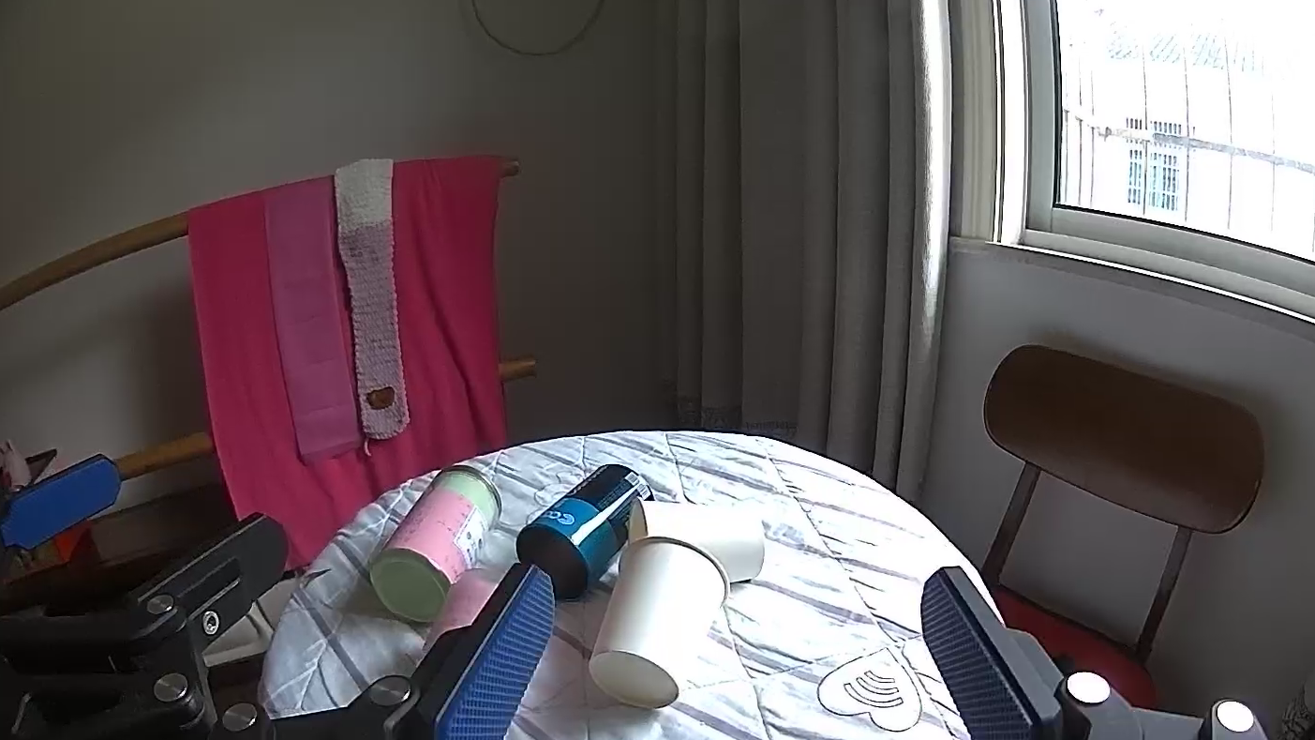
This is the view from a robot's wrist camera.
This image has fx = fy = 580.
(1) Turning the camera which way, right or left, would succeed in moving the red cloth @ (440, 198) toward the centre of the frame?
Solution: left
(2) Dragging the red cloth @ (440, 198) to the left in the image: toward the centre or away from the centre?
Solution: away from the centre
